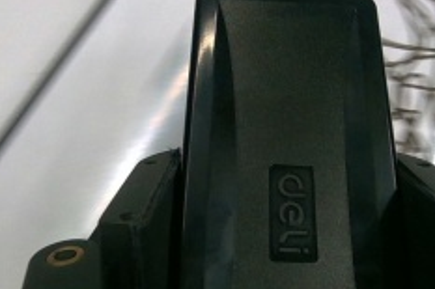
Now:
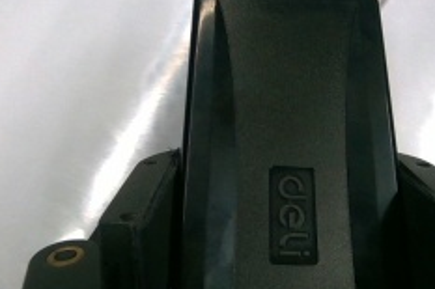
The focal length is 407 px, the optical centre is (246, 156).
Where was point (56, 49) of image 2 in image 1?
[129, 127]
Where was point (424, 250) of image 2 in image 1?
on the gripper
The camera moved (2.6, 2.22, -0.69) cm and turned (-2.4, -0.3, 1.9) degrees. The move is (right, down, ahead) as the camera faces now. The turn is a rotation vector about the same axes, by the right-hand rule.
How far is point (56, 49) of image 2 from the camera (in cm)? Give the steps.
Match in image 1: (129, 127)
Lens distortion: small
Corrected for the turn = (129, 127) rotated by (2.4, 0.3, -1.9) degrees = (130, 114)
Parallax in x = 130 - 56 = 74 px
Pixels from centre = 130 - 246 = -116 px
Depth = (focal length * move right - pixels from centre * move ahead) / parallax = (407 * 2.6 - (-116) * (-0.69)) / 74 = (1058.2 - 80.04) / 74 = 978.16 / 74 = 13.2 cm
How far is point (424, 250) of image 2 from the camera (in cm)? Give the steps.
Match in image 1: it moves with the camera, so can't triangulate
Depth ≈ 7.4 cm
